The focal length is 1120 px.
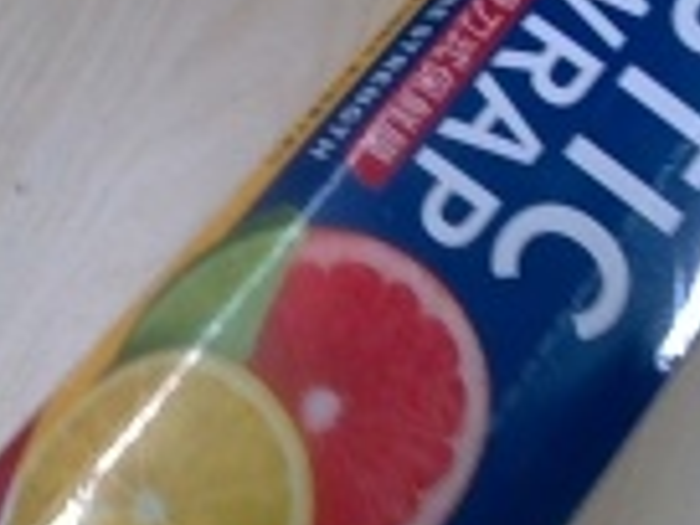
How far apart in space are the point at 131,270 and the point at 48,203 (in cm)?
2.6

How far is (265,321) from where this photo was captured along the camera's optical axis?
0.11 m

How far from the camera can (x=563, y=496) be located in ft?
0.38

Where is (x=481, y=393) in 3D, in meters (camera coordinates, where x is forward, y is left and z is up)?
(0.114, -0.013, -0.013)

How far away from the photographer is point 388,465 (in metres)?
0.11

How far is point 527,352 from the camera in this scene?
11.6 cm

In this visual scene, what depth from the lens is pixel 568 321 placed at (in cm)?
11.7

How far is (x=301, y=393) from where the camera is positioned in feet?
0.36

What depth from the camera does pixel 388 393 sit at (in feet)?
0.37

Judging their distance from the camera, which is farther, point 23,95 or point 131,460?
point 23,95

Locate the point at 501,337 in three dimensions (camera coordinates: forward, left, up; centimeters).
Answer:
(11.5, -1.5, -0.8)

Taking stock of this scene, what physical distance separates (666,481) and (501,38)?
0.538 feet

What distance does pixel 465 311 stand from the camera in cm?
11.5

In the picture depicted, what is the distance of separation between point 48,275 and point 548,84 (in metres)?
0.16

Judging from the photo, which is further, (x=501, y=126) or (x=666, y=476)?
(x=666, y=476)

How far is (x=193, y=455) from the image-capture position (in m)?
0.11

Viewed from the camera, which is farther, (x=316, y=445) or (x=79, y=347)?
(x=79, y=347)

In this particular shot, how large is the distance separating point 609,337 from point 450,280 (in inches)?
0.70

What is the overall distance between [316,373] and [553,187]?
3.2 cm

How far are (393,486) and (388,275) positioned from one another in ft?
0.07

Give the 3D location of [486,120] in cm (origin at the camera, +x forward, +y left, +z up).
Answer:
(11.9, -1.4, 1.5)
